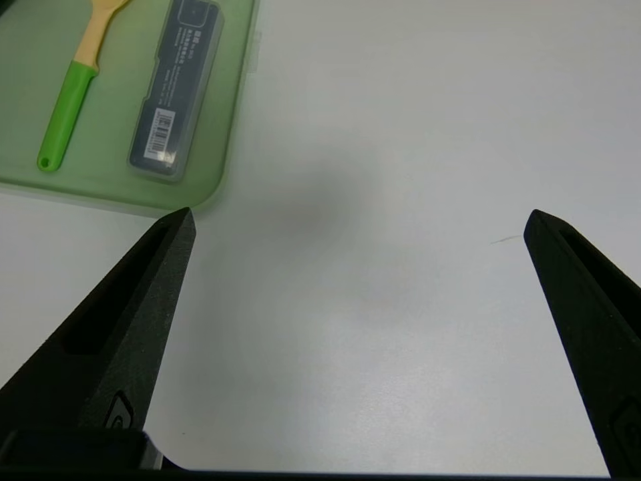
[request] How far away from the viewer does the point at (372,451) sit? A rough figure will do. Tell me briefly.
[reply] The estimated depth of the point at (372,451) from the camera is 0.29 meters.
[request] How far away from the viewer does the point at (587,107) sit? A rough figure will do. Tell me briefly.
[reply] The estimated depth of the point at (587,107) from the camera is 0.31 meters.
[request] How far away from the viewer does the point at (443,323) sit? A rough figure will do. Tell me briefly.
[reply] The estimated depth of the point at (443,323) from the camera is 0.30 meters.
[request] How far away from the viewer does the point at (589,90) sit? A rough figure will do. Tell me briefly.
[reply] The estimated depth of the point at (589,90) from the camera is 0.31 meters.
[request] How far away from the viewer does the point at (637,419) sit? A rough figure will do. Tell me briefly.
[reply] The estimated depth of the point at (637,419) from the camera is 0.07 meters.
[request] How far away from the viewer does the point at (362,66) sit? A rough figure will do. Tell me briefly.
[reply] The estimated depth of the point at (362,66) from the camera is 0.31 meters.
